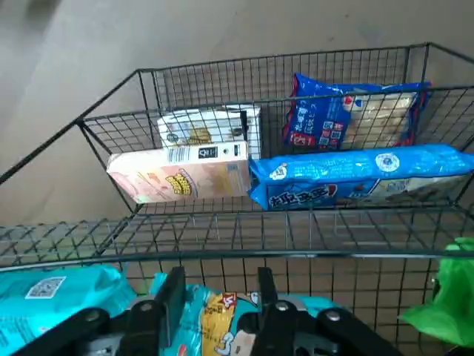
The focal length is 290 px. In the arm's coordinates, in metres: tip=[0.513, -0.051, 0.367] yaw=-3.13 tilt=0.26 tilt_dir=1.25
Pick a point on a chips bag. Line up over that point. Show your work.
Chips bag: at (215, 323)
Spot straight below the gripper: (244, 173)
Offset right in the image ≈ -0.002 m
Offset up in the image ≈ -0.019 m
Image right, in the arm's axes = (cos(yaw), sin(yaw)) = (cos(-3.13), sin(-3.13)) = (-1.000, -0.012)
Image up, in the arm's axes = (-sin(yaw), cos(yaw)) = (0.012, -1.000)
Move = offset right * image right + offset up * image up = -0.002 * (-1.000, -0.012) + (-0.019) * (0.012, -1.000) = (0.002, 0.019) m
Goal = tip + move = (0.513, -0.051) + (0.002, 0.019) = (0.515, -0.032) m
Distance to move = sqrt(0.002^2 + 0.019^2) = 0.019 m
Lined up before the move (within 0.02 m)? 0.019 < 0.02, so yes
